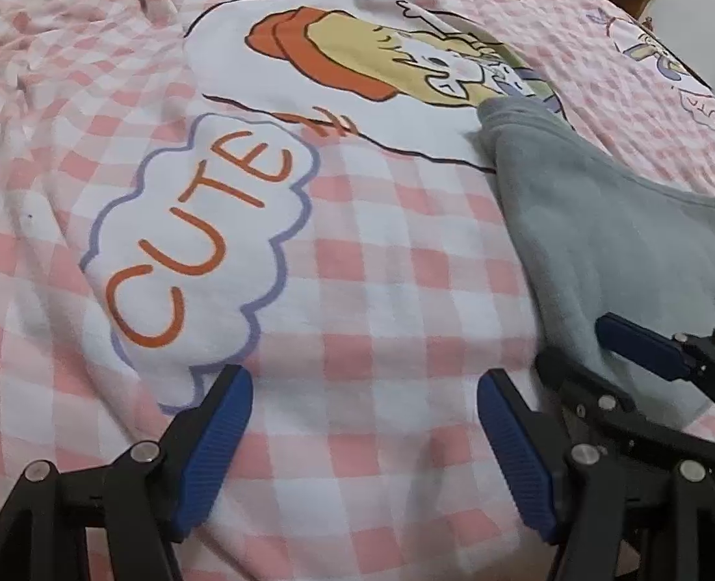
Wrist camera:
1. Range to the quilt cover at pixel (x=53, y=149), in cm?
13.2
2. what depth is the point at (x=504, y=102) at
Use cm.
19.1
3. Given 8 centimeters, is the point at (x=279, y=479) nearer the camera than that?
No.
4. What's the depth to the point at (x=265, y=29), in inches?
9.8
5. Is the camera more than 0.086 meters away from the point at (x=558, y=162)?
Yes.
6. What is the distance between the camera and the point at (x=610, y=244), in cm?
18.9
